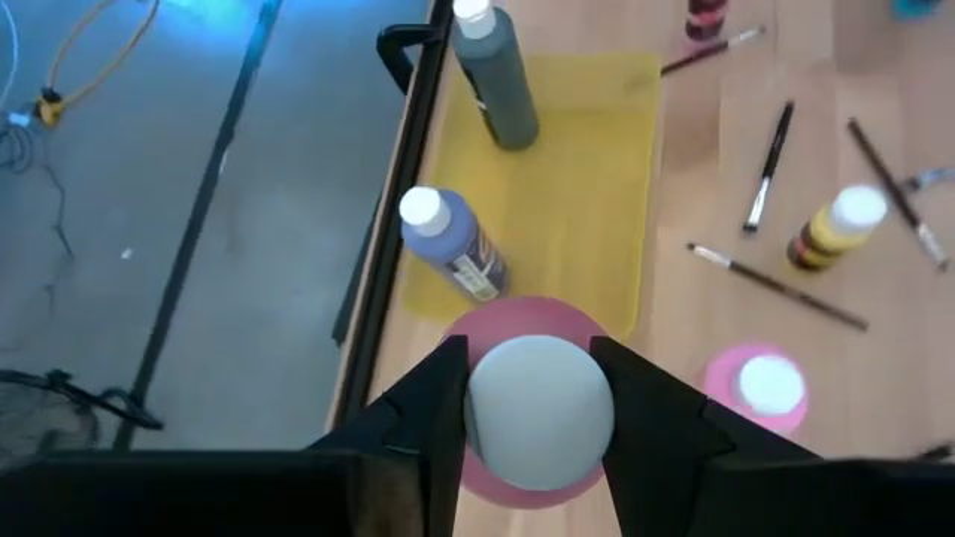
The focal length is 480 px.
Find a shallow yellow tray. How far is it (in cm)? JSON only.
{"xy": [555, 194], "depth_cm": 46.0}
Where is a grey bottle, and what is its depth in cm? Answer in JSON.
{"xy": [482, 30], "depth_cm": 35.5}
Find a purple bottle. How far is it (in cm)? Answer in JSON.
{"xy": [442, 233], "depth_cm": 31.5}
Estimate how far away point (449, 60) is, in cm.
54.4
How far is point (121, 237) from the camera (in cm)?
180.6
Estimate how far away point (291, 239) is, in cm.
160.3
